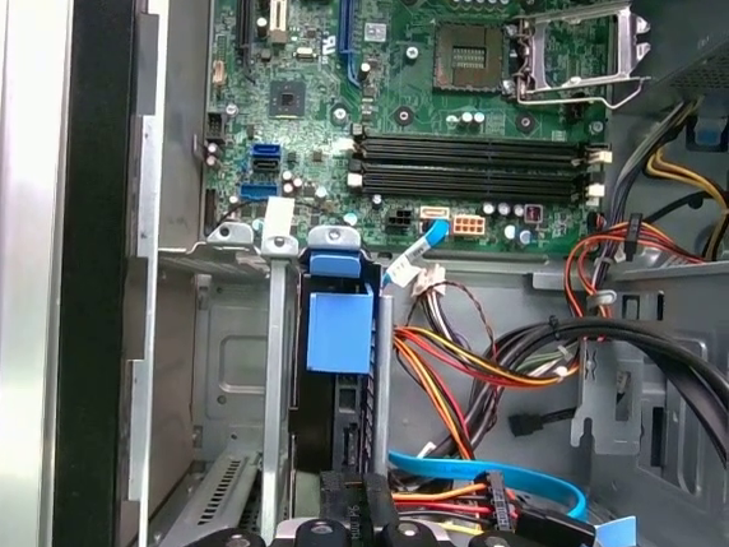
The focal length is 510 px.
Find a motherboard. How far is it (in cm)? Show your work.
Position in the image: (367, 105)
Endpoints: (208, 114), (606, 123)
Apparent size = sqrt((606 - 208)**2 + (123 - 114)**2) = 398 px
True size ~ 24.3 cm
Distance = focal length * true size / apparent size = 510 * 24.3 / 398 = 31.1 cm
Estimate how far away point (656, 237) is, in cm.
26.8
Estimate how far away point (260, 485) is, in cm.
27.1
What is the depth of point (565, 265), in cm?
29.5
